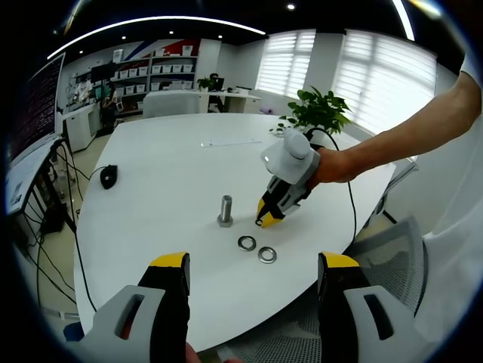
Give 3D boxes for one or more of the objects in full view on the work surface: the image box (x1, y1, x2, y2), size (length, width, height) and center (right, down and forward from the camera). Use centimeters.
silver metal bolt: [217, 195, 233, 228], [2.8, 1.6, 6.7], [-3.2, 6.2, 30.8] cm

